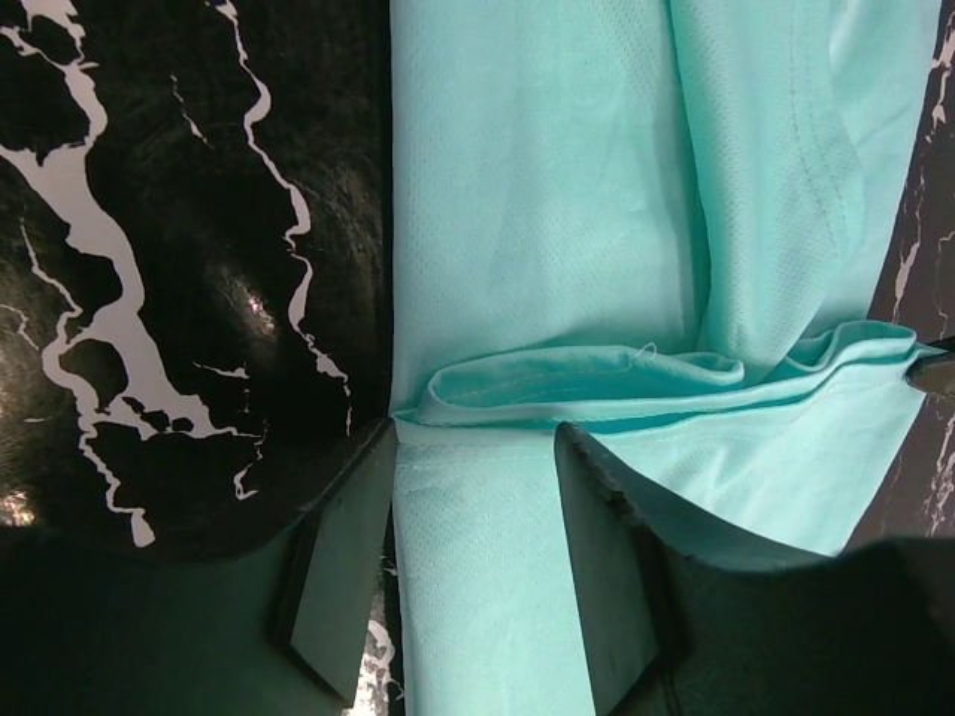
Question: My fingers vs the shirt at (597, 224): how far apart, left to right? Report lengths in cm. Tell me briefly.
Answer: Roughly 3.4 cm right.

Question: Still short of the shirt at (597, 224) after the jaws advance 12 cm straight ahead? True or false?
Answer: False

